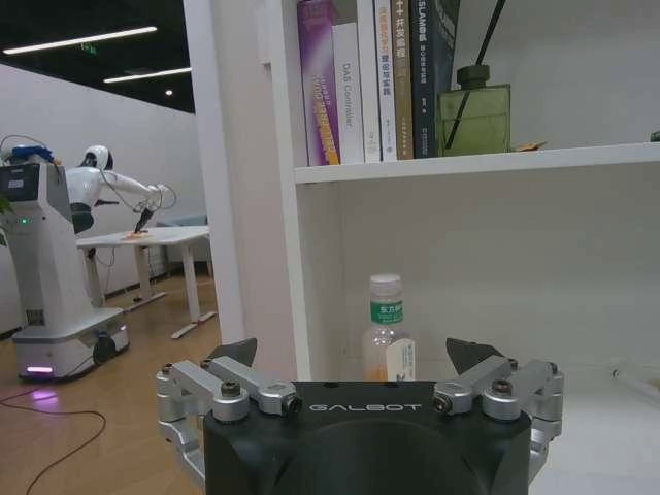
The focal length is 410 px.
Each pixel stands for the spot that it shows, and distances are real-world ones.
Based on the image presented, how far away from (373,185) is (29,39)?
7696 mm

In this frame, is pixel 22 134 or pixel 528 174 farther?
pixel 22 134

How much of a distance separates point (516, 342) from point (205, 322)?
301.0cm

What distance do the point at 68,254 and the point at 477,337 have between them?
253.2 cm

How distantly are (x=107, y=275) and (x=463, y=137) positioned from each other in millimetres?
4369

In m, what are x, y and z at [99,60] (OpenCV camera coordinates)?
(-3.543, -2.956, 6.148)

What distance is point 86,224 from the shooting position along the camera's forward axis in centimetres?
262.3

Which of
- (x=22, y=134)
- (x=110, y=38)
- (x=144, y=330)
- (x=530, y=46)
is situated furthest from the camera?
(x=110, y=38)

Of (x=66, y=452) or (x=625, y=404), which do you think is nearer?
(x=625, y=404)

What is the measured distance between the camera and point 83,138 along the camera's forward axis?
158.03 inches

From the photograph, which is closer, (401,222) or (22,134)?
(401,222)

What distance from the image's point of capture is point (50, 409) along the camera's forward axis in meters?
2.128

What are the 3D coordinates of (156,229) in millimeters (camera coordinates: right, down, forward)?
(-1616, -219, 3733)

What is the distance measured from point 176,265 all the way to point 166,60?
3.269 m

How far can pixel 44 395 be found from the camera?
89.96 inches

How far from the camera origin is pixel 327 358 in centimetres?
61.0

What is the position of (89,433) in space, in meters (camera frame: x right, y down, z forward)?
(-1.133, 0.847, 1.883)

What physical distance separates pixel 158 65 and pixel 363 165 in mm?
6772

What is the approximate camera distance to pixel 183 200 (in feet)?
17.579

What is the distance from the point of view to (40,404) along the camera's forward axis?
218.3cm

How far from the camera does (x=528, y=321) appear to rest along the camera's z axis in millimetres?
680

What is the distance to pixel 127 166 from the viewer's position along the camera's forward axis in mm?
4510

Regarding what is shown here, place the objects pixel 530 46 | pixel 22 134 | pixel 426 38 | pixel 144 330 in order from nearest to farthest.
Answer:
pixel 426 38
pixel 530 46
pixel 144 330
pixel 22 134
